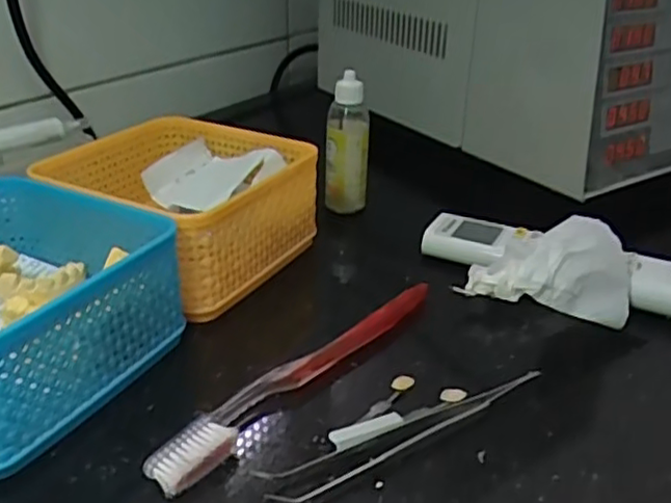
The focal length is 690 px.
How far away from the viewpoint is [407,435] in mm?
290

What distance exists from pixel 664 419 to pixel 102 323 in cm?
25.2

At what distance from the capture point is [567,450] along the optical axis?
0.292 m

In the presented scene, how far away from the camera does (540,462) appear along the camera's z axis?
0.938ft

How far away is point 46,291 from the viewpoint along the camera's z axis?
1.176ft

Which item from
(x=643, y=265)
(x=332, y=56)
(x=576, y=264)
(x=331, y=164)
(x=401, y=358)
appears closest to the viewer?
(x=401, y=358)

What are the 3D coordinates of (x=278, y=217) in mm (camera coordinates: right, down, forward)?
(-33, -20, 403)

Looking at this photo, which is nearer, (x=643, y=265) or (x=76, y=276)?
(x=76, y=276)

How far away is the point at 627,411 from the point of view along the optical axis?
0.314 metres

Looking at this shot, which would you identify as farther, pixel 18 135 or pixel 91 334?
pixel 18 135

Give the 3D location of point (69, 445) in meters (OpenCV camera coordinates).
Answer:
(-0.112, 0.081, 0.289)

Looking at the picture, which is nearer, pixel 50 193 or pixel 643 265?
pixel 50 193

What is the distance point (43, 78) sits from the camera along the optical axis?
0.565 metres

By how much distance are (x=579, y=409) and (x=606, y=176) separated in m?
0.262

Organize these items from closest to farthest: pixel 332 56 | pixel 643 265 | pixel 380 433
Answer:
pixel 380 433 < pixel 643 265 < pixel 332 56

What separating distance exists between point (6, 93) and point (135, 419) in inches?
14.37

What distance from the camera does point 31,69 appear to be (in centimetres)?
55.1

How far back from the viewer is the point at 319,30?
28.90 inches

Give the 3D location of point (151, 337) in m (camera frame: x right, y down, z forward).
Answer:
(-0.088, 0.041, 0.330)

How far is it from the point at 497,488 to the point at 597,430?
6.0 cm

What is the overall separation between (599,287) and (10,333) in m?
0.310

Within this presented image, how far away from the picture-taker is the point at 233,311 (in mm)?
383

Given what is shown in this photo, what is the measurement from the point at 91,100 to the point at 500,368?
2.474 feet
